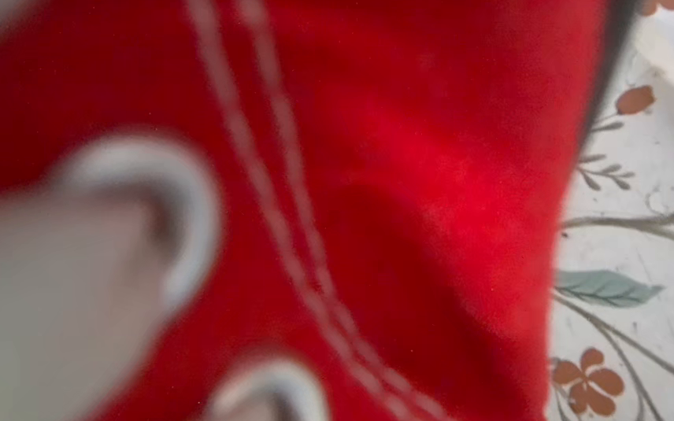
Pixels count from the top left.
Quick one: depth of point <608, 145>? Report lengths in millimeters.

approx. 128 millimeters

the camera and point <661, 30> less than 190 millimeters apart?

yes

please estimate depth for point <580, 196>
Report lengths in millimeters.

approx. 131 millimeters

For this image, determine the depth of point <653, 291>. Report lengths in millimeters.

approx. 121 millimeters

